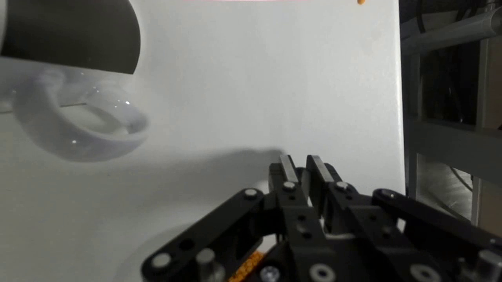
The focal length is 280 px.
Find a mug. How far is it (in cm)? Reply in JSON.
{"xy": [51, 86], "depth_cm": 11.1}
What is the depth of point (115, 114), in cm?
16.7
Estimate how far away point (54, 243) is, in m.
0.211
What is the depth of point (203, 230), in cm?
9.6
